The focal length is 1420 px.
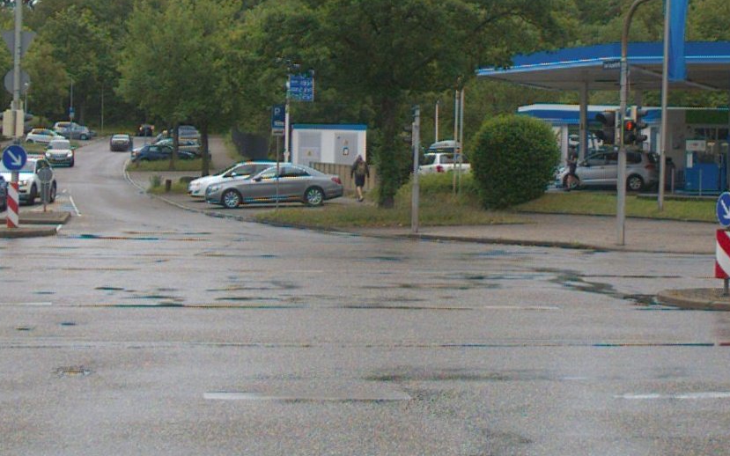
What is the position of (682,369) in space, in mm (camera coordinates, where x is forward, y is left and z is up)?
(11906, -2612, -1109)

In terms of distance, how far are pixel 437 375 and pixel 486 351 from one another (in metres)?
2.04

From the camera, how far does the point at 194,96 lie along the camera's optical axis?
2520 inches

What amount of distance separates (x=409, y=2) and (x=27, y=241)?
479 inches

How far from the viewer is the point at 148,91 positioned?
209 ft

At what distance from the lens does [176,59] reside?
62.7m

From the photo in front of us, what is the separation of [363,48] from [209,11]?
88.0 ft

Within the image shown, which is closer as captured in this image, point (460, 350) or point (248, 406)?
point (248, 406)

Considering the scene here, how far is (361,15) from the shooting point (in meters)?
38.7

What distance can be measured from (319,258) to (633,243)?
9216mm

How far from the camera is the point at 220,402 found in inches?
388

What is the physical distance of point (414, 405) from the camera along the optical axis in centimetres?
990

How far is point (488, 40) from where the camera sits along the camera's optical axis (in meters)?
42.4

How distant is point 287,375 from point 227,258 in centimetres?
1515

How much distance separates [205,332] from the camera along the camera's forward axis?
13.9 meters

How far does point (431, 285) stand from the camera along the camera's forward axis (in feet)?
66.4

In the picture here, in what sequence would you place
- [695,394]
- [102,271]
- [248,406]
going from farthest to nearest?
[102,271] → [695,394] → [248,406]

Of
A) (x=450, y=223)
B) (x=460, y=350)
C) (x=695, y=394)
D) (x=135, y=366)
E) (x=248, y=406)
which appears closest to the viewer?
(x=248, y=406)

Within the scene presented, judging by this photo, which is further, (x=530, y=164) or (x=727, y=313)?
(x=530, y=164)

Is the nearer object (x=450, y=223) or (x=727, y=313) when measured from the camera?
(x=727, y=313)

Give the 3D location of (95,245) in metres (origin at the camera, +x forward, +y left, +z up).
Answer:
(29.46, 5.62, -0.35)

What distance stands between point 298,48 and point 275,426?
30598 millimetres

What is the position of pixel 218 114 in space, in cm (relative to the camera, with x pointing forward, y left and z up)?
(6567, 680, 506)
